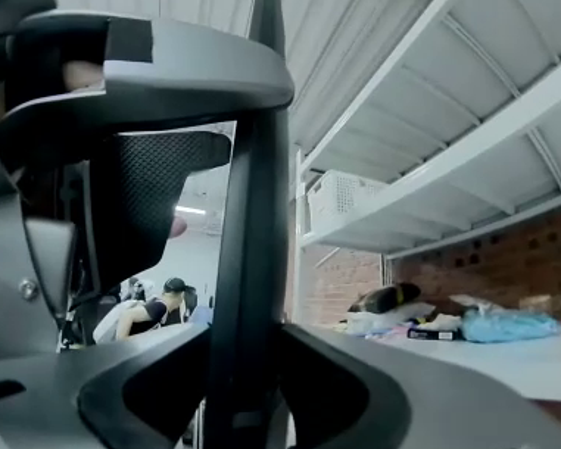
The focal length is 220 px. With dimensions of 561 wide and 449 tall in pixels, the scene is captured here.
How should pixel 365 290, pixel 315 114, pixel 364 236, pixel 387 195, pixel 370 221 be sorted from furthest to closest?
pixel 315 114 > pixel 365 290 > pixel 364 236 > pixel 370 221 > pixel 387 195

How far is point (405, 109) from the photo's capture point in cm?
78.1

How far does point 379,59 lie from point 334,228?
1.573m

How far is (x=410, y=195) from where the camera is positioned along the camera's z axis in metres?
0.524

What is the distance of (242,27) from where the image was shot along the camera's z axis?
1.256m

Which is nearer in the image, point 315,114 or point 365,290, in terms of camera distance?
point 365,290

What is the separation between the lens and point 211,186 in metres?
3.623

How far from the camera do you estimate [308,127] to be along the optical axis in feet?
7.495

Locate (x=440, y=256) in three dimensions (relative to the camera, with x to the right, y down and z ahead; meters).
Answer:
(0.801, 0.163, 1.014)

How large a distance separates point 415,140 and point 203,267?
4.603 meters

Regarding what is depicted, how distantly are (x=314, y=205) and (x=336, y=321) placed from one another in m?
1.104

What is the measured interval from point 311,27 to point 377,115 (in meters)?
1.067

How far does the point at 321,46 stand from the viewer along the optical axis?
141.2 cm

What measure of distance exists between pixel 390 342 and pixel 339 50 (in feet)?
6.122

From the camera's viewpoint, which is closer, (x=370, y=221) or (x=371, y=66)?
(x=370, y=221)

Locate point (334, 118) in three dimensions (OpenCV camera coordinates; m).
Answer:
(0.576, -1.067, 2.137)

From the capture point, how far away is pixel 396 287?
3.194 ft

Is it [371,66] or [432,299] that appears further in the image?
[371,66]

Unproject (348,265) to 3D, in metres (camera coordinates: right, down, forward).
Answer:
(0.528, 0.318, 1.716)

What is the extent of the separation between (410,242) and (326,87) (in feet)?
4.960

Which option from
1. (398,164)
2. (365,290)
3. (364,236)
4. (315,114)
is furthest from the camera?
(315,114)

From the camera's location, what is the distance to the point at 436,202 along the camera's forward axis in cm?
56.9

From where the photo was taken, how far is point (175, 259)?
4.543m
